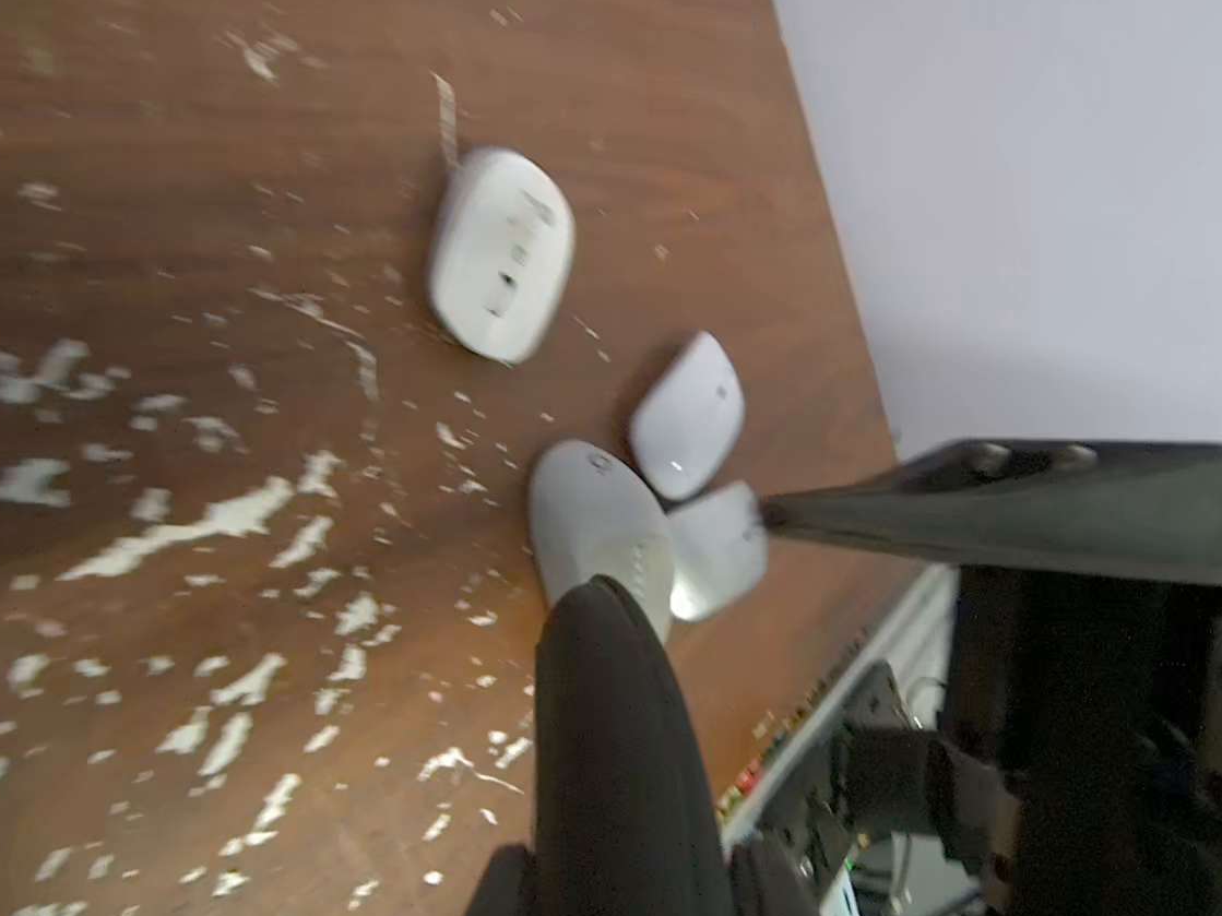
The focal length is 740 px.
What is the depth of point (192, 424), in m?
0.237
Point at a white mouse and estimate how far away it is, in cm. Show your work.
Location: (506, 223)
Opposite edges: (473, 351), (528, 160)
Apparent span = √((528 − 473)² + (351 − 160)²) = 199 px
Physical span ≈ 8.7 cm
Depth = focal length × physical span ÷ apparent span = 740 × 8.7 ÷ 199 = 32.4 cm
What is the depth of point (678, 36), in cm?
50.9
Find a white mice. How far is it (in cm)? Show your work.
Location: (601, 527)
Opposite edges: (532, 539), (669, 539)
Apparent span = 669 − 532 = 137 px
Physical span ≈ 6.3 cm
Depth = focal length × physical span ÷ apparent span = 740 × 6.3 ÷ 137 = 34.0 cm
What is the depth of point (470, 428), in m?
0.321
